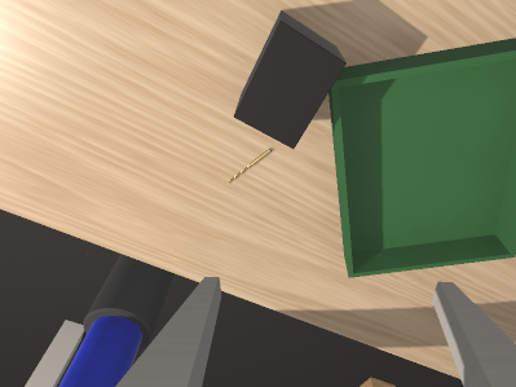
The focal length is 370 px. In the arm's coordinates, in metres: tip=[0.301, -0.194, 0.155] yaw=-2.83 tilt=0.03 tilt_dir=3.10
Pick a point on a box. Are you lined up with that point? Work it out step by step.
Box: at (289, 80)
Spot straight below the gripper: (301, 87)
Gap right in the image ≈ -0.009 m
Gap up in the image ≈ 0.004 m
Image right, in the arm's axes = (cos(yaw), sin(yaw)) = (cos(-2.83), sin(-2.83)) = (-0.952, -0.307)
Image up, in the arm's axes = (-sin(yaw), cos(yaw)) = (0.307, -0.952)
Move = gap right × image right + gap up × image up = -0.009 × (-0.952, -0.307) + 0.004 × (0.307, -0.952) = (0.010, -0.001) m
Target = tip + move = (0.301, -0.194) + (0.010, -0.001) = (0.311, -0.195) m
Length of the move = √(0.010² + (-0.001)²) = 0.010 m
Lined up (within 0.02 m)? 0.010 < 0.02, so yes
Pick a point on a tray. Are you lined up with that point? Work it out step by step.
Tray: at (441, 152)
Spot straight below the gripper: (301, 87)
Gap right in the image ≈ 0.144 m
Gap up in the image ≈ -0.078 m
Image right, in the arm's axes = (cos(yaw), sin(yaw)) = (cos(-2.83), sin(-2.83)) = (-0.952, -0.307)
Image up, in the arm's axes = (-sin(yaw), cos(yaw)) = (0.307, -0.952)
Move = gap right × image right + gap up × image up = 0.144 × (-0.952, -0.307) + (-0.078) × (0.307, -0.952) = (-0.161, 0.030) m
Target = tip + move = (0.301, -0.194) + (-0.161, 0.030) = (0.140, -0.164) m
Length of the move = √((-0.161)² + 0.030²) = 0.164 m
Lined up (within 0.02 m)? 0.164 ≥ 0.02, so no
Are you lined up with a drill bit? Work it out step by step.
Drill bit: at (251, 165)
Spot straight below the gripper: (301, 87)
Gap right in the image ≈ -0.046 m
Gap up in the image ≈ -0.092 m
Image right, in the arm's axes = (cos(yaw), sin(yaw)) = (cos(-2.83), sin(-2.83)) = (-0.952, -0.307)
Image up, in the arm's axes = (-sin(yaw), cos(yaw)) = (0.307, -0.952)
Move = gap right × image right + gap up × image up = -0.046 × (-0.952, -0.307) + (-0.092) × (0.307, -0.952) = (0.016, 0.102) m
Target = tip + move = (0.301, -0.194) + (0.016, 0.102) = (0.317, -0.092) m
Length of the move = √(0.016² + 0.102²) = 0.103 m
Lined up (within 0.02 m)? 0.103 ≥ 0.02, so no
